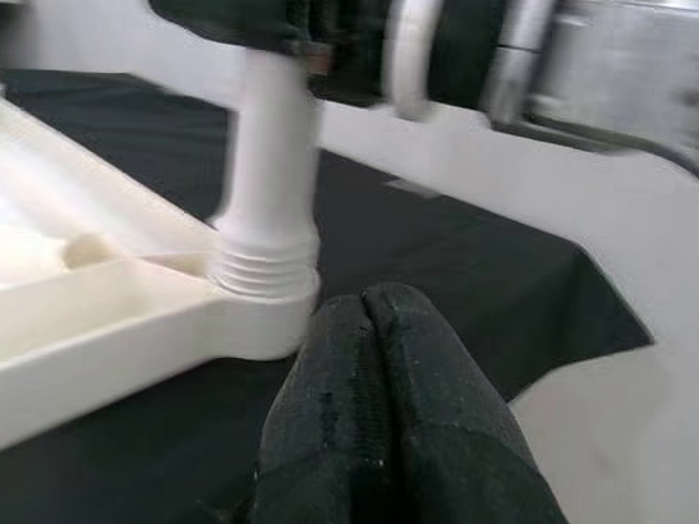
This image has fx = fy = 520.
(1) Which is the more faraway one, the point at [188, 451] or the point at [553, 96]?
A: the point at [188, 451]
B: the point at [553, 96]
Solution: A
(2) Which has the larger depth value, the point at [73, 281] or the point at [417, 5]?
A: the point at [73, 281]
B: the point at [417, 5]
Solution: A
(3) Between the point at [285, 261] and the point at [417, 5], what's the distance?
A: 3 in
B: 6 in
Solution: B
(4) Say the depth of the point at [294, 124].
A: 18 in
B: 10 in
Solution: B
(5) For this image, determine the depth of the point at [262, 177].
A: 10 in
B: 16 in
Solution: A
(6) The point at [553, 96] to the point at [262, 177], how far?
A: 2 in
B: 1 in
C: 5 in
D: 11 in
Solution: C
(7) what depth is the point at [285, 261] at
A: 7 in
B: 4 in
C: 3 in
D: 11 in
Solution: D
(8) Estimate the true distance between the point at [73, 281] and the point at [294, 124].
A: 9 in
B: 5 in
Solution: B
